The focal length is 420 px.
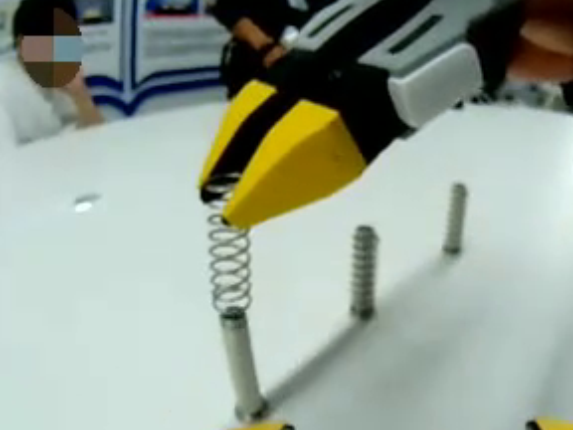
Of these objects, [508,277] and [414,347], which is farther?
[508,277]

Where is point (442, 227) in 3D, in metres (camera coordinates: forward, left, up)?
(0.372, -0.144, -0.012)

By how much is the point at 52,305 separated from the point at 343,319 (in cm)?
21.1

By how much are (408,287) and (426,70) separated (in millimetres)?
192

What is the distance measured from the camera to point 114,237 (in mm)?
375

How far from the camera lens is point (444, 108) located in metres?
0.130

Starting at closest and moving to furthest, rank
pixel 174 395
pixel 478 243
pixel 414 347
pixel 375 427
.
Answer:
pixel 375 427, pixel 174 395, pixel 414 347, pixel 478 243

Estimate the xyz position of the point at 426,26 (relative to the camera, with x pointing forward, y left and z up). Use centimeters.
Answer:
(13.2, -4.6, 6.7)

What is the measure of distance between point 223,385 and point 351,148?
142mm

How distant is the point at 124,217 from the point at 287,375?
0.283 metres

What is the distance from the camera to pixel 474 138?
77.0 centimetres

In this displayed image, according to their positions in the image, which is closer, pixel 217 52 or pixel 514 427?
pixel 514 427

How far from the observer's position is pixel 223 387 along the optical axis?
0.203m

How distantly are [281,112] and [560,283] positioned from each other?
0.823ft

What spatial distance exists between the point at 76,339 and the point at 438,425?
21.7cm

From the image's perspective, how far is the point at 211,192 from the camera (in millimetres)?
151

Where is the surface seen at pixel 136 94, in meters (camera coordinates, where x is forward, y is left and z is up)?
(2.246, 0.886, 0.667)

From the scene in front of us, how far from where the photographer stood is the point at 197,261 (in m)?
0.331

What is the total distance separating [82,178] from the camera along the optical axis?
564 mm

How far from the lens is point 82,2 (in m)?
1.824

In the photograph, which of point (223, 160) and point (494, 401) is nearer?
point (223, 160)

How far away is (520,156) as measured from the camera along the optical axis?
636mm

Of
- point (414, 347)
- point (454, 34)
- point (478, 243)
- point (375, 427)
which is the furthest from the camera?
point (478, 243)
